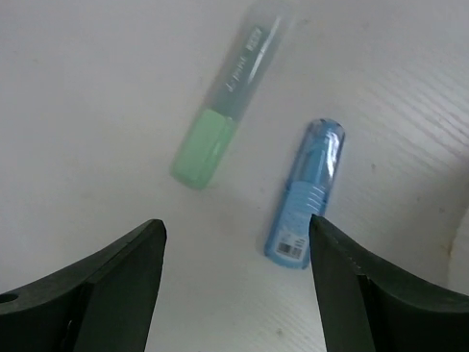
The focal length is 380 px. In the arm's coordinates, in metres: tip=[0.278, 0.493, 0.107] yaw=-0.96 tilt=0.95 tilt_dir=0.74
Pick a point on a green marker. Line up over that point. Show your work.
Green marker: pixel (206, 142)
Where the gripper would land: (263, 218)
Gap right in the picture ≈ -0.030 m
Gap up in the picture ≈ 0.043 m
Picture right, in the arm's axes = (cos(yaw), sin(yaw)) = (cos(-0.96), sin(-0.96)) = (0.574, -0.819)
Picture up, in the arm's axes = (-sin(yaw), cos(yaw)) = (0.819, 0.574)
Move = gap right * picture right + gap up * picture up = -0.030 * (0.574, -0.819) + 0.043 * (0.819, 0.574) = (0.018, 0.049) m
Target = tip + move = (0.278, 0.493) + (0.018, 0.049) = (0.296, 0.542) m
Length of the move = sqrt(0.018^2 + 0.049^2) = 0.052 m
Lined up before the move (within 0.02 m)? 0.052 >= 0.02, so no
